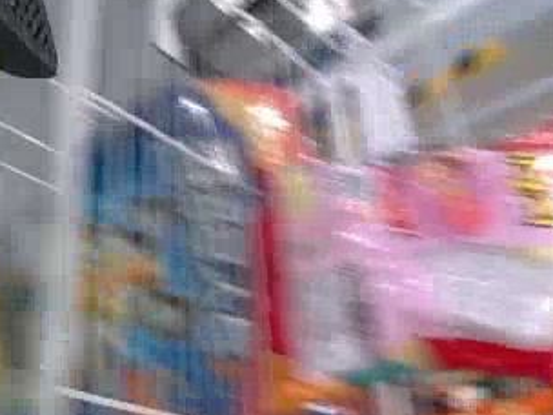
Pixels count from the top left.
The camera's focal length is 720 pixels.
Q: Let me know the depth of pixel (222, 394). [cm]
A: 44.0 centimetres
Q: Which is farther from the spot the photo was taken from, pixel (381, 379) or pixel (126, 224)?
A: pixel (126, 224)
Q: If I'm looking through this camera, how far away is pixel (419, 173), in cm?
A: 41.3 centimetres
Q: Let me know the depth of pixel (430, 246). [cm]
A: 38.3 centimetres
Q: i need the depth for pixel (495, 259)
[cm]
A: 38.2 centimetres
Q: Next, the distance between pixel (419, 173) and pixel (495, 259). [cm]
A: 6.8 centimetres
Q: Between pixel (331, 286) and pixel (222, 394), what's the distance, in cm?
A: 11.5 centimetres
